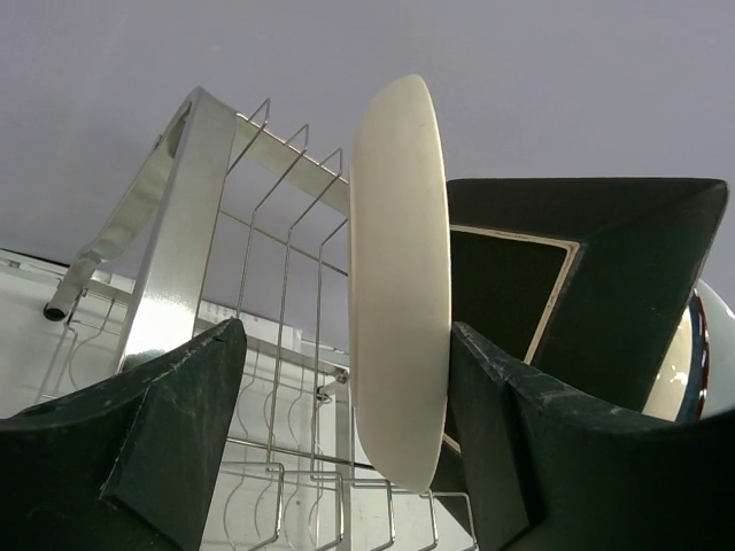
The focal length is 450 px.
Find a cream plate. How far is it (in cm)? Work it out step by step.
Position in the image: (395, 286)
Opposite edges: (349, 283), (450, 283)
Size in pixels = 450 − 349 = 101 px
Real size ≈ 3.2 cm
Distance from the camera = focal length × real size ÷ size in pixels = 450 × 3.2 ÷ 101 = 14.3 cm
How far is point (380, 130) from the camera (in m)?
0.149
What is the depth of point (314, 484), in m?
0.623
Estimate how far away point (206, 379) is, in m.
0.114
